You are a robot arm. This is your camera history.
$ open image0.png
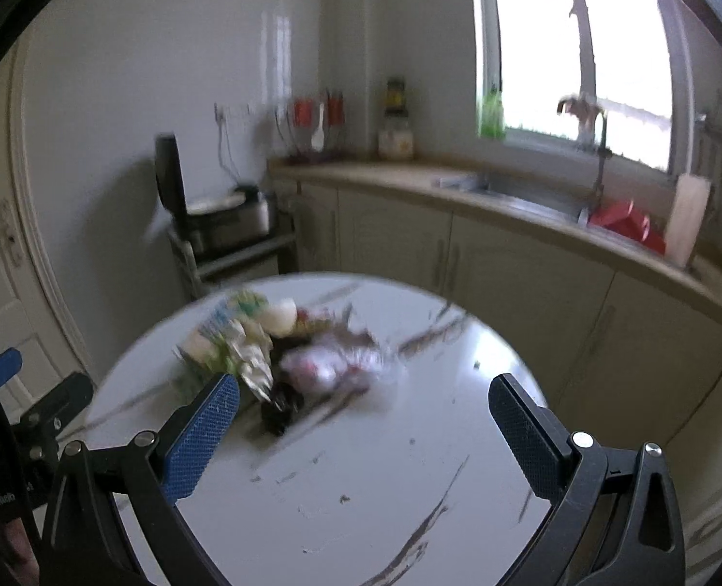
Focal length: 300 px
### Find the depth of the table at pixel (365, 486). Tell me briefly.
0.22 m or so.

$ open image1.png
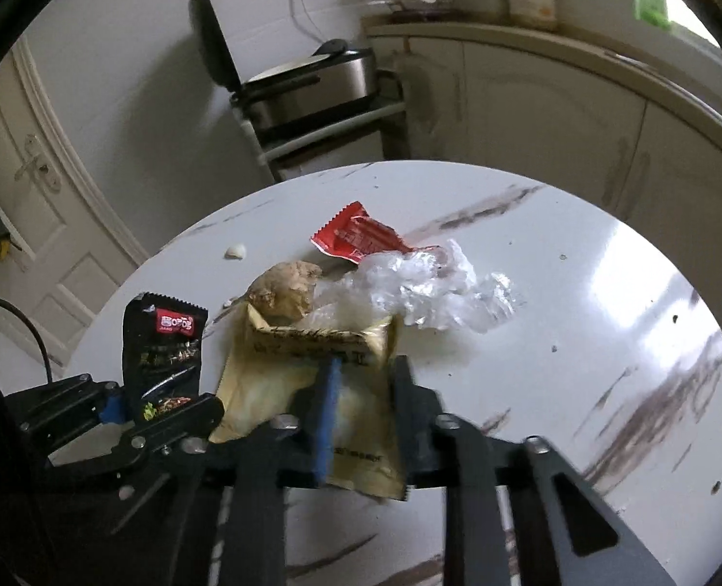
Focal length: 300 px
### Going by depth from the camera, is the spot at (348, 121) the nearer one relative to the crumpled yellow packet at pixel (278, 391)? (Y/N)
N

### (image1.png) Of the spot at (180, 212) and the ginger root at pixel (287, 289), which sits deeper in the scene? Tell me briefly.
The spot at (180, 212) is further.

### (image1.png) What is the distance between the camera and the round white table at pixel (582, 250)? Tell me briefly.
Looks like 0.15 m.

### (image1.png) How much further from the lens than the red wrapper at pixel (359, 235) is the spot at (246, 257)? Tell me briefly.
Depth difference is 0.04 m.

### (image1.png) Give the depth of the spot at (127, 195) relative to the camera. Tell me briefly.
It's about 0.75 m away.

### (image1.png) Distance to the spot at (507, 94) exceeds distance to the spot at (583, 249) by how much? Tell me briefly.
0.31 m behind.

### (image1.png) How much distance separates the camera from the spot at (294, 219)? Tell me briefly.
I'd estimate 0.21 m.

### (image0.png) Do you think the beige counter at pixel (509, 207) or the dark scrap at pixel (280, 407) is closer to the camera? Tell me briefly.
It's the dark scrap.

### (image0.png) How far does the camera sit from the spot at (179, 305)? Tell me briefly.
The spot at (179, 305) sits about 1.12 m away.

